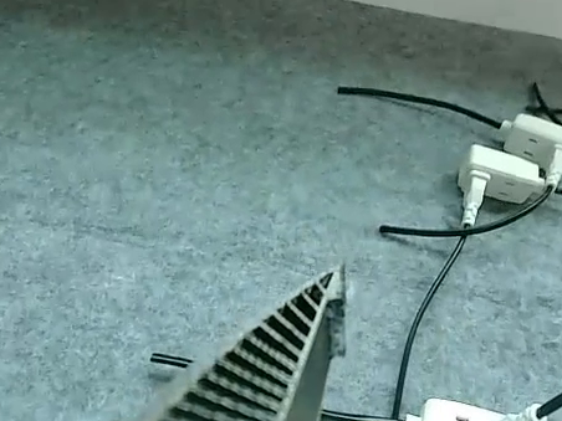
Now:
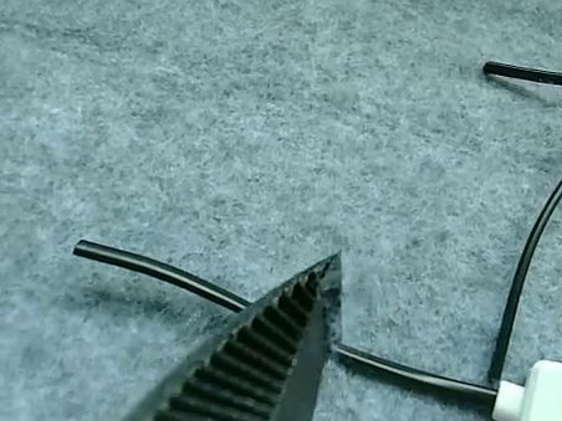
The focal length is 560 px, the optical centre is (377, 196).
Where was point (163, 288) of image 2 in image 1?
hidden
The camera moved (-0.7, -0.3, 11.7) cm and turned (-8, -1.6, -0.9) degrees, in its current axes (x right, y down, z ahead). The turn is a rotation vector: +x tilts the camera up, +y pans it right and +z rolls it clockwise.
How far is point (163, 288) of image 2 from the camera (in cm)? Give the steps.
Same point in image 1: hidden, so can't triangulate
Depth ≈ 17.5 cm
